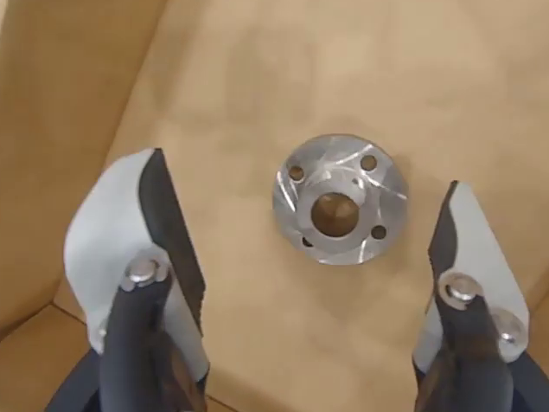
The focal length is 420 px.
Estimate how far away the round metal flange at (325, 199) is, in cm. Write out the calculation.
Real size ≈ 5.6 cm
Edges: (272, 199), (406, 199)
Size in pixels = 406 - 272 = 134 px
Depth = focal length × real size / size in pixels = 420 × 5.6 / 134 = 17.6 cm
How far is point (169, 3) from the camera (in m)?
0.169
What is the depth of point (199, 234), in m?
0.194
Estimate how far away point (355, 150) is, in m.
0.169
